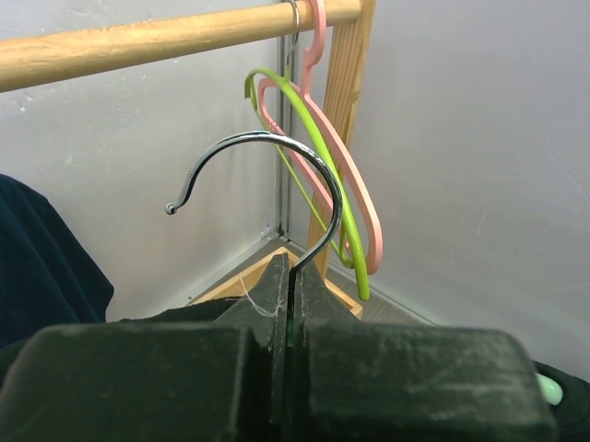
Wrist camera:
Q: How far is the spot at pixel [428, 54] from me, looking through this camera, in inches?
A: 21.6
Q: Depth estimate for the spot at pixel [435, 296], please. Give it in inches.
A: 30.1
Q: What depth would a depth sensor at the camera report for the spot at pixel [450, 314], in inches?
A: 29.9
